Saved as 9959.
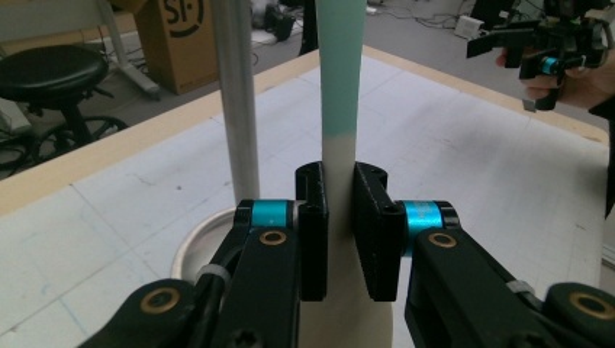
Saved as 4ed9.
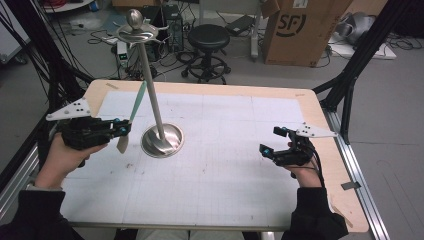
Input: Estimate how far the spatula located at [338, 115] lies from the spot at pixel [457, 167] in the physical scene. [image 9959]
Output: The spot at pixel [457, 167] and the spatula located at [338, 115] sit about 40.7cm from each other.
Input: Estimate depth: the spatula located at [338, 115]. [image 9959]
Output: The spatula located at [338, 115] has a depth from the camera of 9.3cm.
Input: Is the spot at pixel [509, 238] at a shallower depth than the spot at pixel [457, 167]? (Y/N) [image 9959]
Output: Y
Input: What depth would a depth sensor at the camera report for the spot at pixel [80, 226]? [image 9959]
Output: In camera coordinates, the spot at pixel [80, 226] has a depth of 31.9cm.
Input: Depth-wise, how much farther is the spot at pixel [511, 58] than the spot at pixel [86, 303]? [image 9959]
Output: Along the viewing axis, the spot at pixel [511, 58] lies beyond the spot at pixel [86, 303] by 16.8cm.
